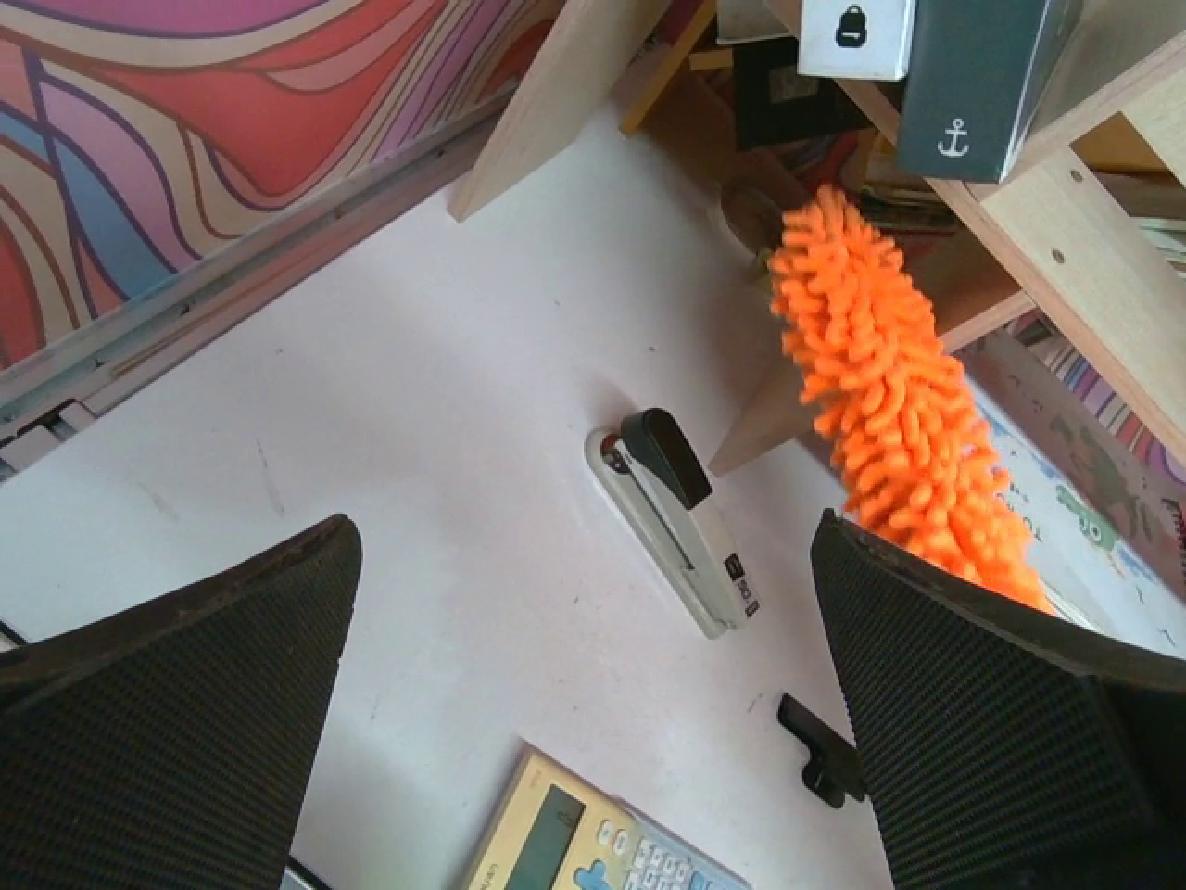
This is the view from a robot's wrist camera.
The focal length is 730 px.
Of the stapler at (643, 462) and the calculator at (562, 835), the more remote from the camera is the stapler.
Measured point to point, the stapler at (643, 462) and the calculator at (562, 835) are 0.205 m apart.
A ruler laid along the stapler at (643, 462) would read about 0.143 m.
